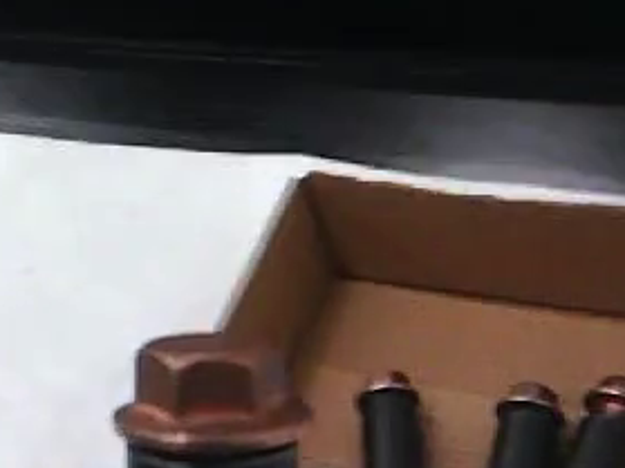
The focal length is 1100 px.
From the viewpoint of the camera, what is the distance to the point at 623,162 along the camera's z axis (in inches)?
14.53

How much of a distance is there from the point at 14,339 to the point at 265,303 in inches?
3.35

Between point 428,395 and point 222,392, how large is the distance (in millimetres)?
214

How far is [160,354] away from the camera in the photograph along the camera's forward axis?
10.7cm

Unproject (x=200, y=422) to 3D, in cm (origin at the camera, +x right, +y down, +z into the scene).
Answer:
(-1.1, 1.8, 10.4)

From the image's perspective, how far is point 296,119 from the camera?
0.410 metres

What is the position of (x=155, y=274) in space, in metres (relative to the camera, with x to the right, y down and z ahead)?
(-0.050, 0.013, 0.348)

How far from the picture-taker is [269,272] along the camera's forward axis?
316mm

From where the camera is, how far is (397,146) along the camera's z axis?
0.392 meters

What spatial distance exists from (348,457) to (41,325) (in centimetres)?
10.7

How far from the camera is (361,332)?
332mm

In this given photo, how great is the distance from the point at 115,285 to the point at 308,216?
0.067 meters

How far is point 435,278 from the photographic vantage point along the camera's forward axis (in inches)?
13.27

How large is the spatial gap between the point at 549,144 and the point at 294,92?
9.9 centimetres

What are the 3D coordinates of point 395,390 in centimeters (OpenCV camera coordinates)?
(2.3, 4.3, 30.3)

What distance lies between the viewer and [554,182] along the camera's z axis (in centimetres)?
36.7

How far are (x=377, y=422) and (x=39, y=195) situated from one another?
0.154 meters

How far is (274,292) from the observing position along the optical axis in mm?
318
